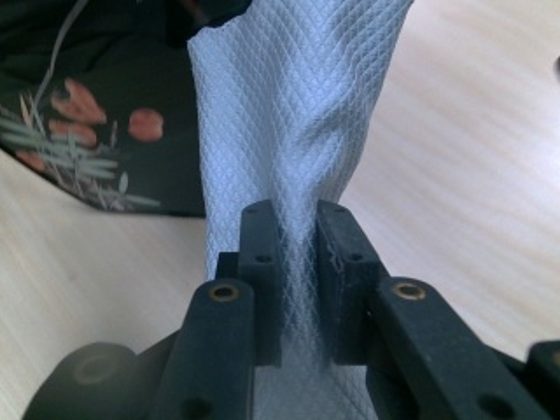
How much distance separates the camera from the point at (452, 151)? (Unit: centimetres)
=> Roughly 26.4 centimetres.
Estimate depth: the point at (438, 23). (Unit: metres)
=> Roughly 0.312 metres.
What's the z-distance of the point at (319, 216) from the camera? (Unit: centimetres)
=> Roughly 9.3 centimetres.
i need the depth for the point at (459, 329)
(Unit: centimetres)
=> Roughly 5.9 centimetres.
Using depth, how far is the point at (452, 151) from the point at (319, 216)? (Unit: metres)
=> Roughly 0.207 metres.
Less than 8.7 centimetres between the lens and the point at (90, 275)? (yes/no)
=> No.
